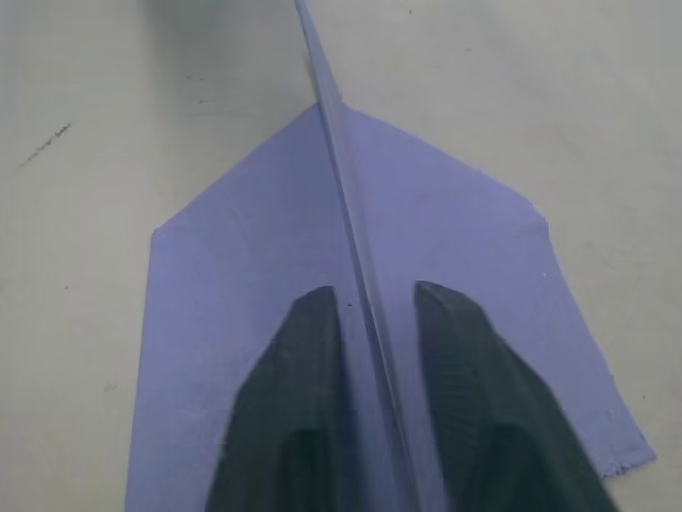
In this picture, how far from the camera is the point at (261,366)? around 7.3 centimeters
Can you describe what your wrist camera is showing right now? A bluish-purple folded sheet, shaped like a paper airplane with a raised crease down the middle, lies on a pale surface with a few dark marks. Two dark gripper fingers reach in from the bottom of the view, on either side of the crease.
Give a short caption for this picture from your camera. Gripper over a purple paper airplane
